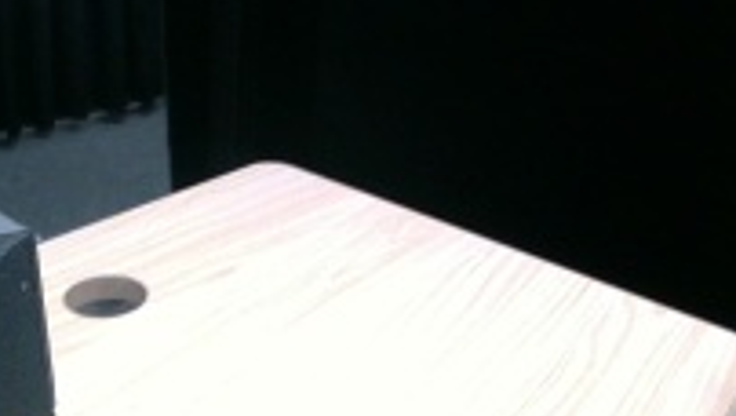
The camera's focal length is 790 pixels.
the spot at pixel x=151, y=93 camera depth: 2896 millimeters
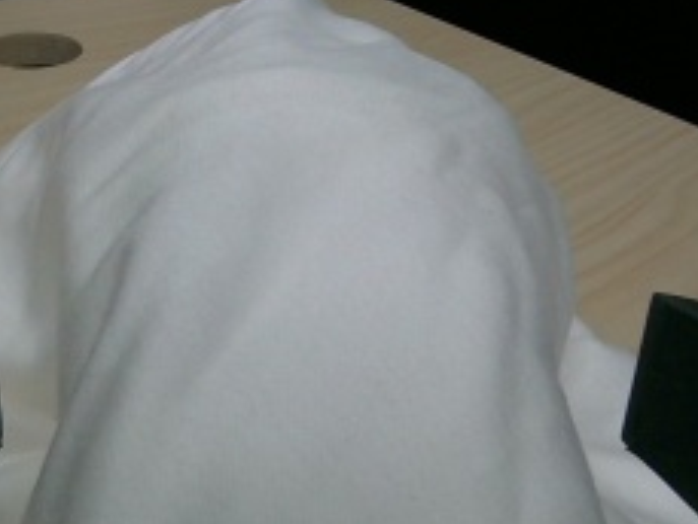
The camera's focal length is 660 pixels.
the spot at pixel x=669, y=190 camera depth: 301 millimeters
